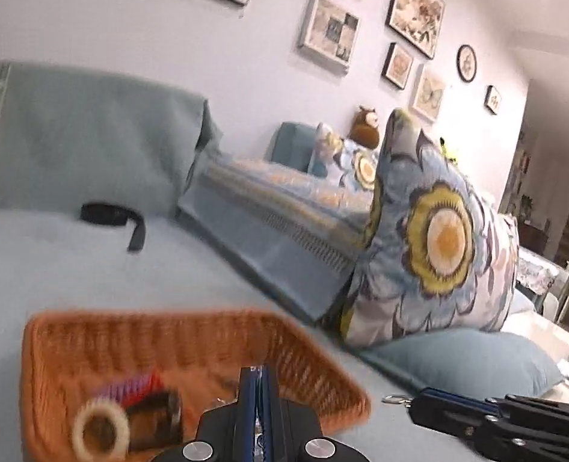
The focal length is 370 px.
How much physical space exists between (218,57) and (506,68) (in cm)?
263.9

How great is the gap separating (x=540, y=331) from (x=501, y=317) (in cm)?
88.2

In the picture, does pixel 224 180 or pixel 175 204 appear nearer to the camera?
pixel 224 180

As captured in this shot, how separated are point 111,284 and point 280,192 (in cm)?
45.1

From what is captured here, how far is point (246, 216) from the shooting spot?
2.971 feet

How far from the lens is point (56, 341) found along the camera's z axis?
0.946 ft

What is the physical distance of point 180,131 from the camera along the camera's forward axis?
45.89 inches

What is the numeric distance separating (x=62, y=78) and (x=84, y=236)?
54.9 centimetres

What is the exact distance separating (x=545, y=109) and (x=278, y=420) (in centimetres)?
482.5

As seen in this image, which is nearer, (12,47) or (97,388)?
(97,388)

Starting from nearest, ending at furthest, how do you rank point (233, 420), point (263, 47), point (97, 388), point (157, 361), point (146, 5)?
1. point (233, 420)
2. point (97, 388)
3. point (157, 361)
4. point (146, 5)
5. point (263, 47)

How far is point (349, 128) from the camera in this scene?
5.924ft

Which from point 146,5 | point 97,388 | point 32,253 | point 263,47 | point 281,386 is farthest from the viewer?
point 263,47

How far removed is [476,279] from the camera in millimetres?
618

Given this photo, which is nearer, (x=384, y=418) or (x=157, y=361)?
(x=157, y=361)

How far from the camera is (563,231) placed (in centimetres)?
475.4

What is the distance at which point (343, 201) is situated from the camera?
791 mm

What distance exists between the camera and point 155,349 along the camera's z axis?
1.151 ft

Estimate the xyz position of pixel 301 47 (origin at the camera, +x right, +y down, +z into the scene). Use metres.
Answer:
(0.083, -0.820, 1.506)

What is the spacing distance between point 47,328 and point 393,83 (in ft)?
6.63

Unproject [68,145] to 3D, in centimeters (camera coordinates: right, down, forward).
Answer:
(-62.5, -27.5, 93.9)

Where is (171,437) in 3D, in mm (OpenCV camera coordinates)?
(-80, 144, 223)

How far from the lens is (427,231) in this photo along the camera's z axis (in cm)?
54.2
